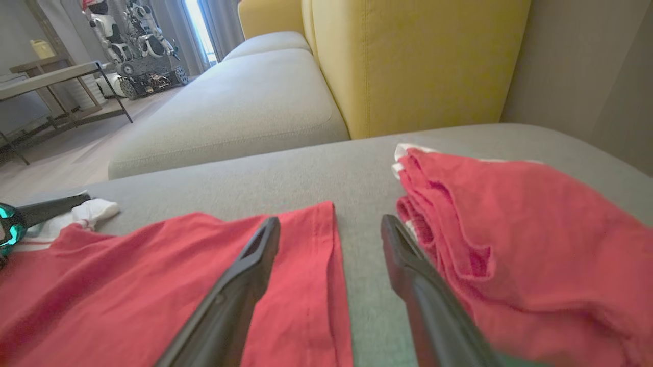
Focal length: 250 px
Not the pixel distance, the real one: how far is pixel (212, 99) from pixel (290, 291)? 694mm
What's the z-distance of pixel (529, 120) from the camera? 455mm
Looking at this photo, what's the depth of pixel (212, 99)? 692mm
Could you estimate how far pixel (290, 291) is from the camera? 167mm
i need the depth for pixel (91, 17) 2522mm
